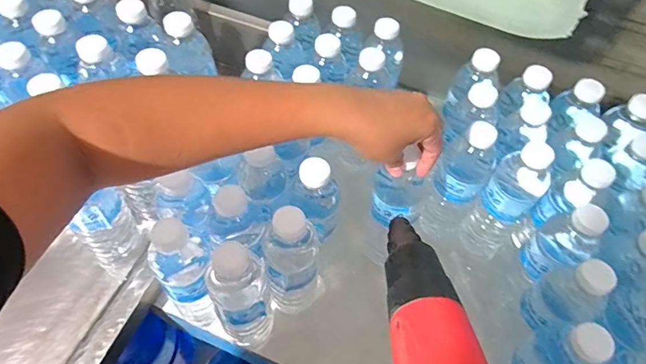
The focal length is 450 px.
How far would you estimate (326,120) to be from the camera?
14.10 inches

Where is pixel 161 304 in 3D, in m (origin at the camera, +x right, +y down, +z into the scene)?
(-0.209, 0.158, 0.587)

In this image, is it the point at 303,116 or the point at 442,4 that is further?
the point at 442,4

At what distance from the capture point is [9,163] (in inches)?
10.42

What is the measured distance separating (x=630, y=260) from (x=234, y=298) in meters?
0.40

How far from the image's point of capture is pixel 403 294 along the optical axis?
39.4 centimetres

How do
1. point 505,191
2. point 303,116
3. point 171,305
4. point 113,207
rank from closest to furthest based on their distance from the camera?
point 303,116 < point 113,207 < point 505,191 < point 171,305

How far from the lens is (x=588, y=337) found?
1.247 ft

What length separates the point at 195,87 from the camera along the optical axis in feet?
1.06

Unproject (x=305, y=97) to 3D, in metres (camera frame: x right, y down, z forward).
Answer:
(-0.013, -0.066, 0.350)

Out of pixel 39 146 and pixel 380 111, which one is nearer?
pixel 39 146

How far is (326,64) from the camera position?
60.0 cm

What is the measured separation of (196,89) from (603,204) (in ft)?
1.47

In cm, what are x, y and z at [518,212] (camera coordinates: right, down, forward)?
(23.2, 3.6, 53.3)

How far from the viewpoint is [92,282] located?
563 mm

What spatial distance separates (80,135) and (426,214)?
1.562 feet

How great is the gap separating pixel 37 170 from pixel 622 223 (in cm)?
53.8

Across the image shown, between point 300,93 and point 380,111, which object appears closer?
point 300,93

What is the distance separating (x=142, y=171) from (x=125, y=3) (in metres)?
0.30

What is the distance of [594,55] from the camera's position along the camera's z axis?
2.545 ft

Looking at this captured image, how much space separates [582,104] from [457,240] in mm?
235

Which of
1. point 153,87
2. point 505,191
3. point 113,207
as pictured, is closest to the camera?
point 153,87

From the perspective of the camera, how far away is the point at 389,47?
2.016 ft
